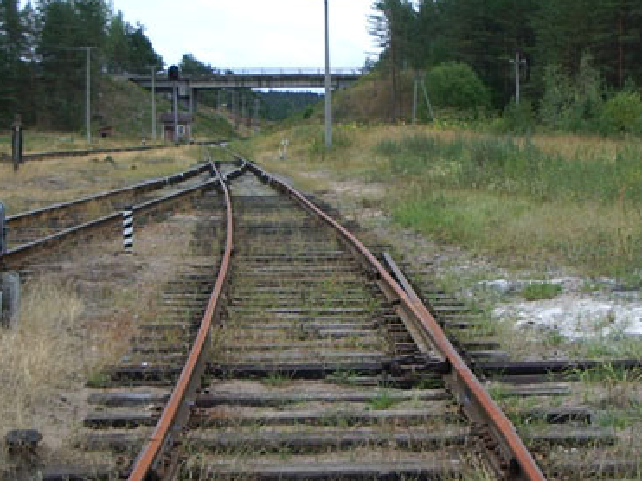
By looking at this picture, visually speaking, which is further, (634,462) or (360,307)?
(360,307)

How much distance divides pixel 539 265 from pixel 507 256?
695mm

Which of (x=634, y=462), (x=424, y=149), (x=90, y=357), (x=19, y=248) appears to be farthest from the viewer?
(x=424, y=149)

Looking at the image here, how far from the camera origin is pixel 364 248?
12.4 meters

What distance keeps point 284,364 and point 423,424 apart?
154 cm

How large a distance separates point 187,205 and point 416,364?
54.8ft

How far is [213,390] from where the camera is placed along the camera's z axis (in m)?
6.36

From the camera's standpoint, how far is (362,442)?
206 inches

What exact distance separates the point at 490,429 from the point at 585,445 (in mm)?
484

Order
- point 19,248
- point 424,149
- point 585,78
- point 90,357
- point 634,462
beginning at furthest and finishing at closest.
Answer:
point 585,78 → point 424,149 → point 19,248 → point 90,357 → point 634,462

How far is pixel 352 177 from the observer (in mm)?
32728

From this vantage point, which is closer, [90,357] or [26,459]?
[26,459]

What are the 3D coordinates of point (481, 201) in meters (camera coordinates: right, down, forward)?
(2.66, -0.64, 17.98)

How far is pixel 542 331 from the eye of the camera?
8.21m

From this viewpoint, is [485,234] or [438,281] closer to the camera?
[438,281]

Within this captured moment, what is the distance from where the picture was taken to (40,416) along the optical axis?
596 centimetres

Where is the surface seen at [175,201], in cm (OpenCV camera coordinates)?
(-306, -82, 2313)

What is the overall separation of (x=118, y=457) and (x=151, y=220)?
14097 mm

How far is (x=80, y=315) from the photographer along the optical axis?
29.8ft

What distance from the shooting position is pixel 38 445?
5135 mm

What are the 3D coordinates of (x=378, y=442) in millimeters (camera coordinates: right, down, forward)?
(275, 967, 5238)

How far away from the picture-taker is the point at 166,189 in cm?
2881

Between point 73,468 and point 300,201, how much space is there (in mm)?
17515
